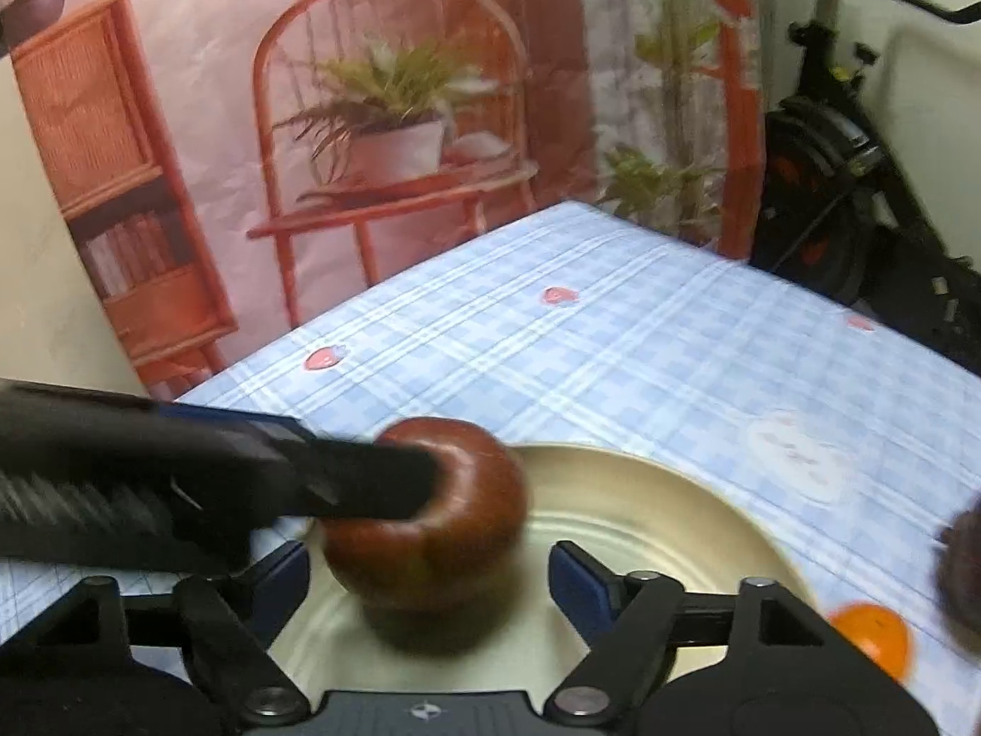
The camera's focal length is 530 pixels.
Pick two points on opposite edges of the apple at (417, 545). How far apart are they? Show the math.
Actual size ≈ 6.3 cm
Endpoints: (378, 607), (490, 434)
Apparent size = √((490 - 378)² + (607 - 434)²) = 206 px
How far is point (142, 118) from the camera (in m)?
0.569
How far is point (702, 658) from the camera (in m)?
0.131
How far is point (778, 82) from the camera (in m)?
0.833
